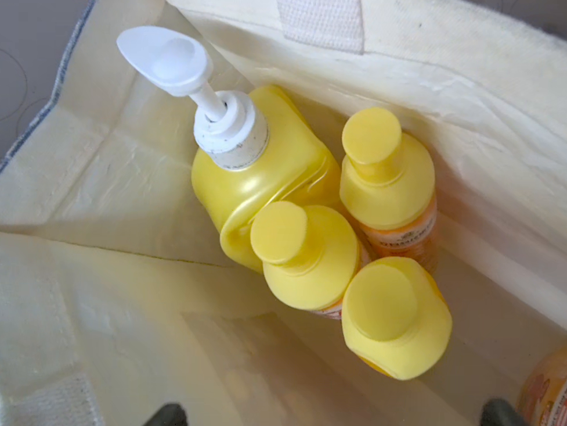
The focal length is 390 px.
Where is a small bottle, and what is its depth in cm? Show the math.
Location: (386, 192)
Opposite edges: (340, 191), (434, 189)
Size in pixels = √((434 - 340)² + (191 - 189)²) = 94 px
Actual size ≈ 5.1 cm
Distance = focal length · actual size / size in pixels = 390 · 5.1 / 94 = 21.2 cm
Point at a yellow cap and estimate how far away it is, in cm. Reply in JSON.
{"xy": [305, 242], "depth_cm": 17.2}
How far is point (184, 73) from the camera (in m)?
0.156
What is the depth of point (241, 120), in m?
0.193
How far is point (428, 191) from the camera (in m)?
0.208
